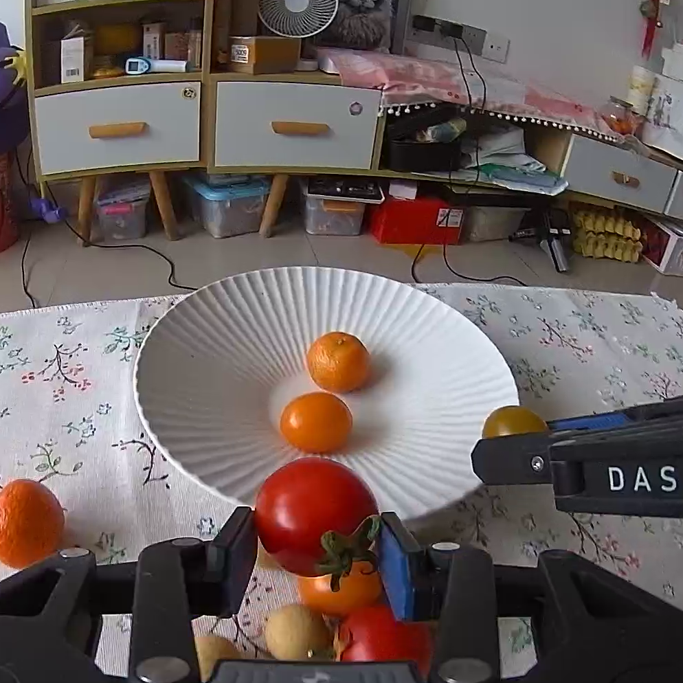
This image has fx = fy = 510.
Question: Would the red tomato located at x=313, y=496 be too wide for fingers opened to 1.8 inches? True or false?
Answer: false

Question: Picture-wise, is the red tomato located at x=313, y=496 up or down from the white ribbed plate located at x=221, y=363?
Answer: down

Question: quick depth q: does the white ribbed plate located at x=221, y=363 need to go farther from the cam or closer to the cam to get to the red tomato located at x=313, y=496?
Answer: closer

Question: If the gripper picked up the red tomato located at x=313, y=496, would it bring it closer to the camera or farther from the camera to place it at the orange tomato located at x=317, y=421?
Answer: farther

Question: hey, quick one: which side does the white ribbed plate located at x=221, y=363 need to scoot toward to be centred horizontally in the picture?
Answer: right

